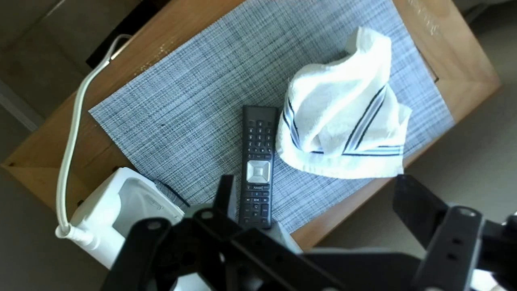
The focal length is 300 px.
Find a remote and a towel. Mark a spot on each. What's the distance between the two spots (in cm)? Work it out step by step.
Remote: at (257, 166), depth: about 43.4 cm
Towel: at (347, 121), depth: about 41.0 cm
Difference in the image plane: about 14.0 cm
Depth difference = 43.4 - 41.0 = 2.4 cm
Total distance = sqrt(difference in the image plane^2 + depth difference^2) = sqrt(14.0^2 + 2.4^2) = 14.2 cm
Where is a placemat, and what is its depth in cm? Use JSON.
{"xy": [194, 100], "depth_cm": 43.2}
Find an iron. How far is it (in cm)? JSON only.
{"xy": [107, 220], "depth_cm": 35.3}
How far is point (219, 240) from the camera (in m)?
0.098
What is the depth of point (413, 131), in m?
0.467
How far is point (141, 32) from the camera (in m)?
0.409
